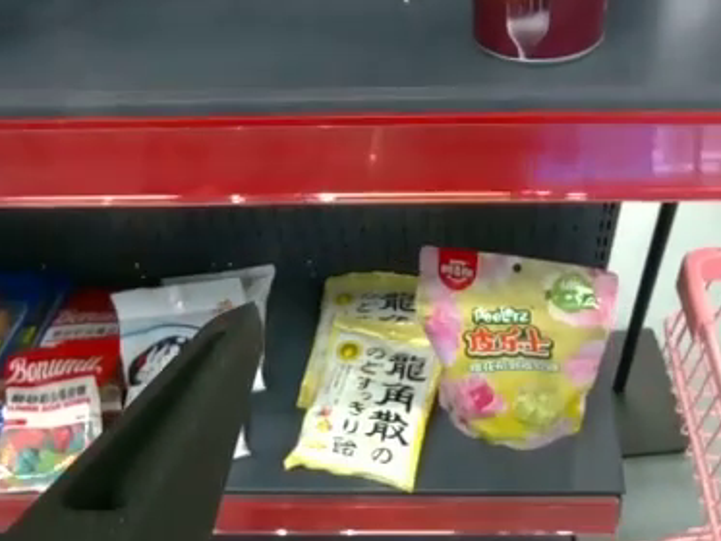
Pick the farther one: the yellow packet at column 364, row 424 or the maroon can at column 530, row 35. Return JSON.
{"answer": "yellow packet"}
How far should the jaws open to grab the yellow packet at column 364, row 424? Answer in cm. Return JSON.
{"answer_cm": 11.8}
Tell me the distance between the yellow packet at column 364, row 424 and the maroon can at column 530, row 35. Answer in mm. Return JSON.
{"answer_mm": 435}
